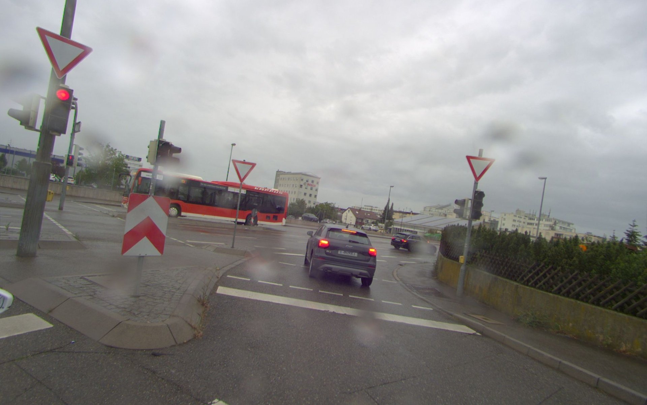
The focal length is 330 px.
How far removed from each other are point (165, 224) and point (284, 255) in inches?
353

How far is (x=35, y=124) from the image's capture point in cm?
599

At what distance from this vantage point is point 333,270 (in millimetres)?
8598

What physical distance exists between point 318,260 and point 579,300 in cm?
579

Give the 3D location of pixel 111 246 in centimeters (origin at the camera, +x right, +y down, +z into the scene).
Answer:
(-568, 88, 882)

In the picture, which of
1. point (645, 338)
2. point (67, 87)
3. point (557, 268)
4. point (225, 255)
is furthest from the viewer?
point (225, 255)

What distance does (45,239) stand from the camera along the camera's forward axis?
7428 millimetres

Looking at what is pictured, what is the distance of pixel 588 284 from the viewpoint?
687 centimetres

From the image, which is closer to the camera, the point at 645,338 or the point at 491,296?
the point at 645,338

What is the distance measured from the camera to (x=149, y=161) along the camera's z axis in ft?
27.5

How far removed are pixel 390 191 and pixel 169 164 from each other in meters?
48.2

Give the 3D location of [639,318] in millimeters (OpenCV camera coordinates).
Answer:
(5405, 1772, 5719)

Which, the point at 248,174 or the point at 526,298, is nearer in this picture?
the point at 526,298

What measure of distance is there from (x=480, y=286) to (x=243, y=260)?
6.96m

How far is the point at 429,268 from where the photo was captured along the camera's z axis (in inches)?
685

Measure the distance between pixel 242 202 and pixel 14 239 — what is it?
63.2 ft

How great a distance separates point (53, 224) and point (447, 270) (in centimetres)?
1380

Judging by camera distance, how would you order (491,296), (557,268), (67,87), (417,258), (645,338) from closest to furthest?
(645,338) → (67,87) → (557,268) → (491,296) → (417,258)

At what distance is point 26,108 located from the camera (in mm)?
5895

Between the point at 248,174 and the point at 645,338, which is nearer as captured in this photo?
the point at 645,338

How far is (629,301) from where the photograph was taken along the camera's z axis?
19.4 ft

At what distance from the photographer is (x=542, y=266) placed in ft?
24.8

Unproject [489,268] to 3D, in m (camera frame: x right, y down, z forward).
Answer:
(5.06, 1.69, 10.25)
